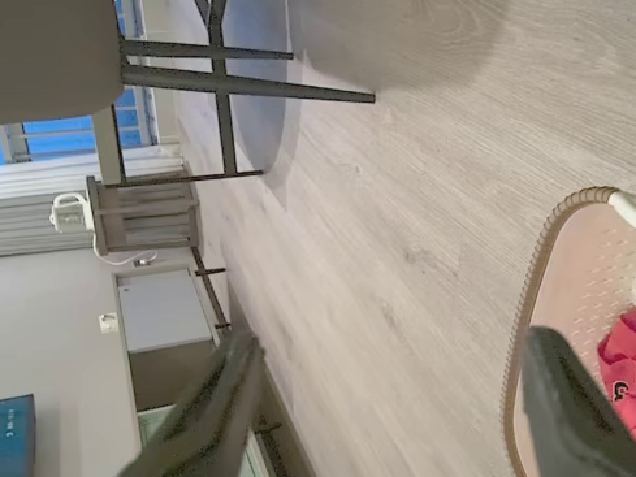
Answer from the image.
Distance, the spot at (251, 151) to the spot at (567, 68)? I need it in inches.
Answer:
approximately 61 in
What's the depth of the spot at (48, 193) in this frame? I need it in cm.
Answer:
approximately 346 cm
